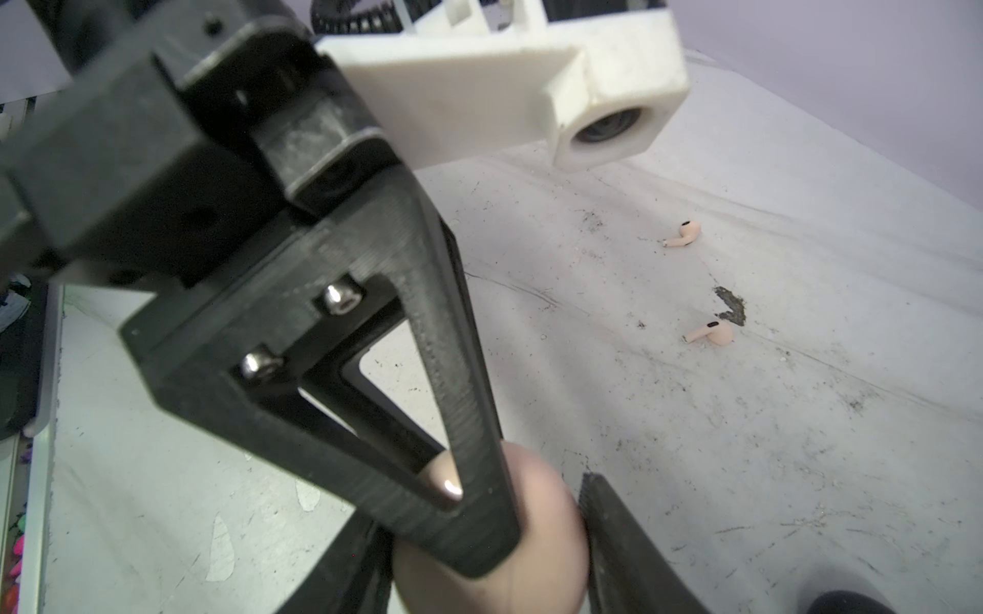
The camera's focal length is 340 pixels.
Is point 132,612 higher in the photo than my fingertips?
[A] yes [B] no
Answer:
[B]
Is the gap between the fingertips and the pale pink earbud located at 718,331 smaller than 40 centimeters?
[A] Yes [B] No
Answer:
[A]
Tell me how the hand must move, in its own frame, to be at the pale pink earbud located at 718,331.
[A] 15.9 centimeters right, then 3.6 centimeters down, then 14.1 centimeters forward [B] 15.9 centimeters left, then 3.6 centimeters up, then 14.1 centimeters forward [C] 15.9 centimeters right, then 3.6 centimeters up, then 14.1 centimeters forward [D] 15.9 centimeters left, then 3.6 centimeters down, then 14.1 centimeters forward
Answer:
[A]
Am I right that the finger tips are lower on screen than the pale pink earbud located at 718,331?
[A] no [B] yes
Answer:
[B]
